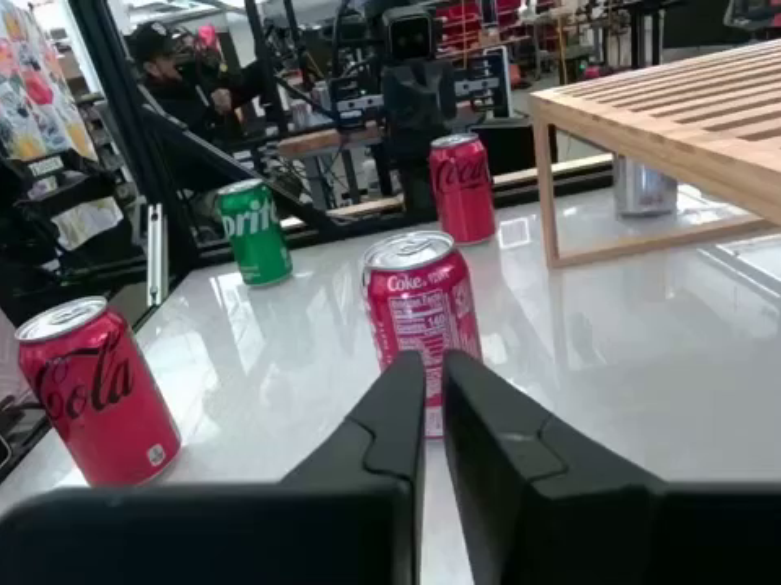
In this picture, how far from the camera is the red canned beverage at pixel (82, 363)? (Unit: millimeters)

It's roughly 320 millimeters from the lens.

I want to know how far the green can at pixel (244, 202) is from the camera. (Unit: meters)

I'd estimate 0.620 meters.

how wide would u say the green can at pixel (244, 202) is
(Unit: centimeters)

Roughly 6.2 centimeters.

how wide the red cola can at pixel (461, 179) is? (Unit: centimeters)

Just about 6.8 centimeters.

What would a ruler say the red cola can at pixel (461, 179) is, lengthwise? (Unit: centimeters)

Roughly 12.3 centimeters.

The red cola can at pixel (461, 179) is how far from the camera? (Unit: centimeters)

Approximately 60.0 centimeters.

